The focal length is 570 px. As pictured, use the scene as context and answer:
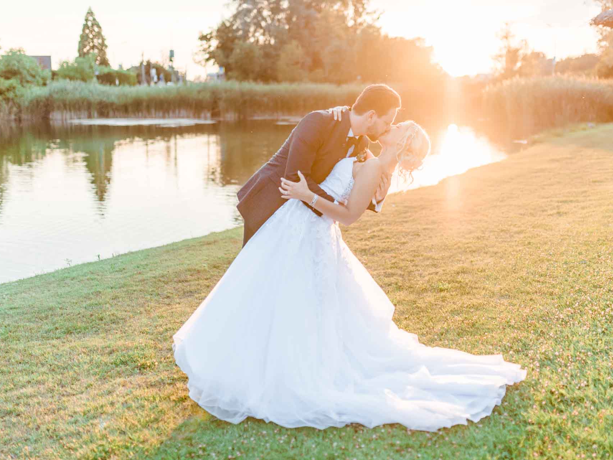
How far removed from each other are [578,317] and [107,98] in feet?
133

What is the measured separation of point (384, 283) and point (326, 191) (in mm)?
3072

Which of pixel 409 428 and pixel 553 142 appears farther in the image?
pixel 553 142

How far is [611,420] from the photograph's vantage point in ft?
11.0

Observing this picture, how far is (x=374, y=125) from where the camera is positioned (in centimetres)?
366

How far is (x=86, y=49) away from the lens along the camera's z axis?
77589 millimetres

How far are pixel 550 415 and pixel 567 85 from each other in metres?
29.9

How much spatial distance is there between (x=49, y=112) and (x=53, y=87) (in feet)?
6.00

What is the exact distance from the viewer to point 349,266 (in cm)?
403

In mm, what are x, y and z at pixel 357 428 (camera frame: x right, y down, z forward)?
(310, 1196, 3441)

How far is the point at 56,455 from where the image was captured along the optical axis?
340cm

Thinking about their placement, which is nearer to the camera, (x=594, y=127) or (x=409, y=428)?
(x=409, y=428)

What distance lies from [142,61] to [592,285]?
7159 centimetres

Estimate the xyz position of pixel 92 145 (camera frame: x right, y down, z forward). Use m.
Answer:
(-9.55, -3.75, 25.69)

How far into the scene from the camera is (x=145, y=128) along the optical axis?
34.6m

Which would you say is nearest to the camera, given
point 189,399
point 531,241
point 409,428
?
point 409,428

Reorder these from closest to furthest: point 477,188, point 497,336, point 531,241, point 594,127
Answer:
1. point 497,336
2. point 531,241
3. point 477,188
4. point 594,127

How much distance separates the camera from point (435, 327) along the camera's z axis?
16.9 feet

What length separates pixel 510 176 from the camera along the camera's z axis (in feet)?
44.7

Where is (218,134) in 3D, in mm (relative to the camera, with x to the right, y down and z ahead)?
(-4806, -5257, 31526)

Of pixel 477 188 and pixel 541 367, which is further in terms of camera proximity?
pixel 477 188

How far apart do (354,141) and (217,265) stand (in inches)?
171

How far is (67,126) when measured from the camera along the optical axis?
117 ft
